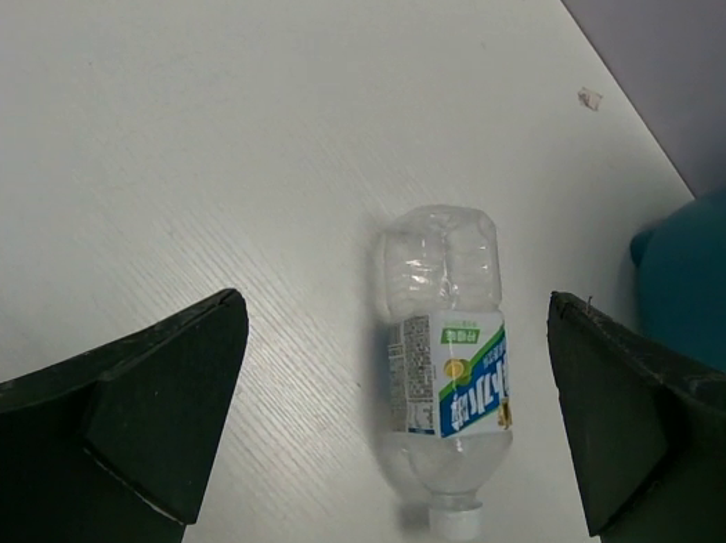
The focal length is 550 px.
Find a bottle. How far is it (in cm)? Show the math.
Location: (447, 351)
Edge pixels: (441, 205), (456, 539)
Apparent size = sqrt((456 - 441)^2 + (539 - 205)^2) = 334 px
True size: about 19.4 cm
Depth = focal length * true size / apparent size = 550 * 19.4 / 334 = 31.9 cm
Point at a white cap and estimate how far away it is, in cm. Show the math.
Location: (450, 524)
Edge pixels: (431, 525), (482, 522)
Apparent size = sqrt((482 - 431)^2 + (525 - 522)^2) = 51 px
True size: about 2.9 cm
Depth = focal length * true size / apparent size = 550 * 2.9 / 51 = 31.3 cm
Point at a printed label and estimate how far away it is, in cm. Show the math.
Location: (450, 390)
Edge pixels: (444, 313), (453, 435)
Apparent size = sqrt((453 - 444)^2 + (435 - 313)^2) = 122 px
True size: about 6.8 cm
Depth = focal length * true size / apparent size = 550 * 6.8 / 122 = 30.7 cm
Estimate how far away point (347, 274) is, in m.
0.359
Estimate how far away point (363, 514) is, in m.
0.326
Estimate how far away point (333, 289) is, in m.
0.353
